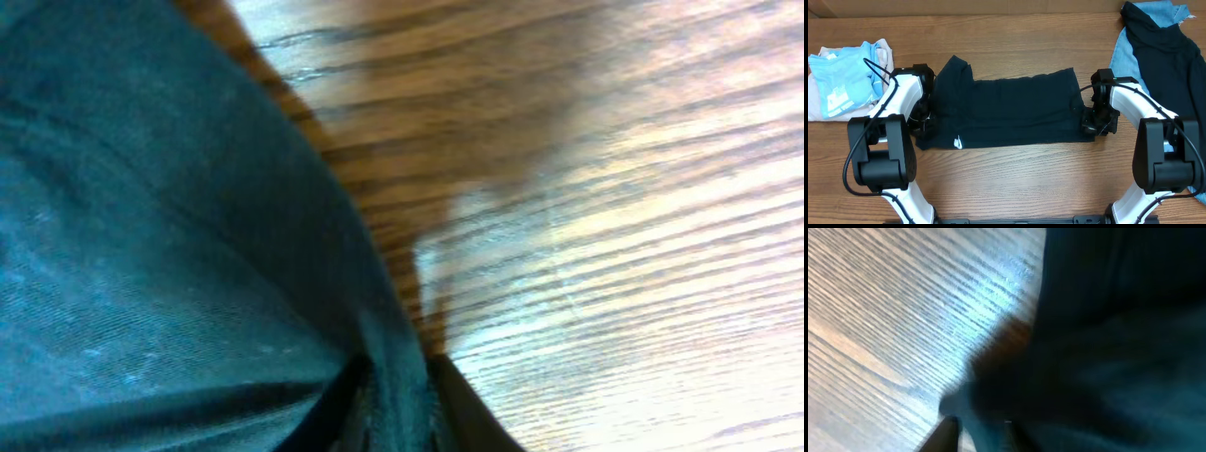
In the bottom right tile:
Of the two, point <1204, 314> and point <1012, 407>, the one nearest the camera is point <1204, 314>.
Measured from the camera, the wooden table at <1001, 287> is 0.10 m away.
Along the camera's viewing axis, point <909, 230> is 0.10 m out.
Seen from the camera, point <1124, 286> lies at a depth of 0.09 m.
In this image, the depth of point <960, 380> is roughly 0.14 m.
